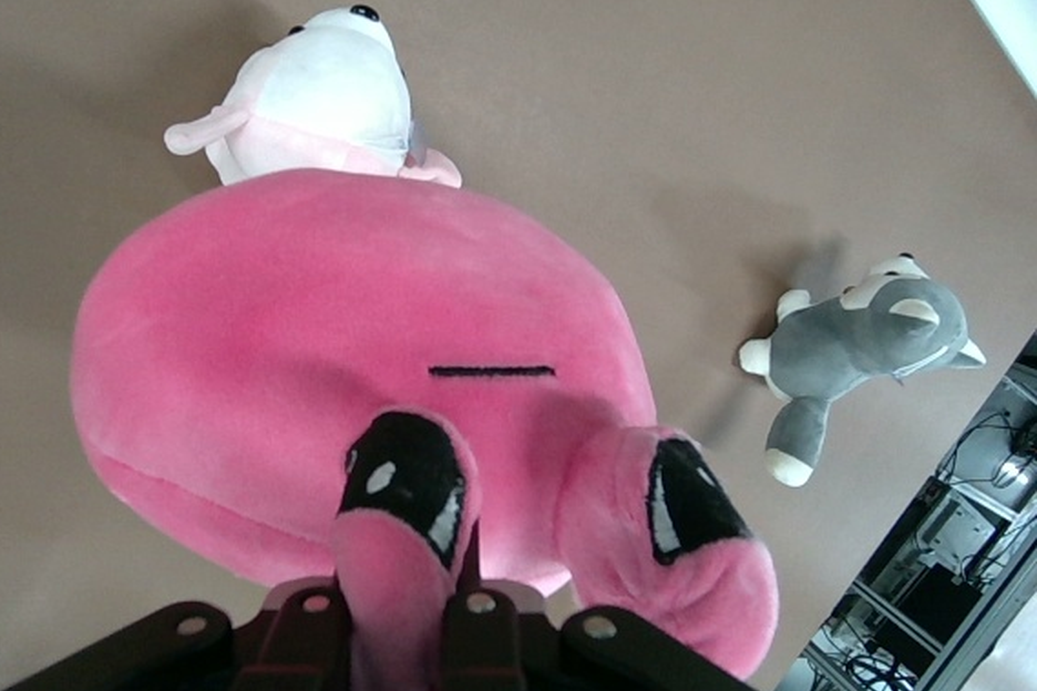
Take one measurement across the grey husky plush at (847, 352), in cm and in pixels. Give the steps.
Physical span: about 19.4 cm
Endpoints: (779, 398), (945, 288)
Span in the image = sqrt((945 - 779)^2 + (398 - 288)^2) = 199 px
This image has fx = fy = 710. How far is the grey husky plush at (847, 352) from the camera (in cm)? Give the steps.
Distance = focal length * physical span / span in the image = 710 * 19.4 / 199 = 69.2 cm
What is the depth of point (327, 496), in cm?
17.2
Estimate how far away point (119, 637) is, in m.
0.109
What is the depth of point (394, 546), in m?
0.124
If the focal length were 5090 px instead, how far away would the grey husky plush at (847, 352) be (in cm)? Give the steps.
Distance = focal length * physical span / span in the image = 5090 * 19.4 / 199 = 496.2 cm
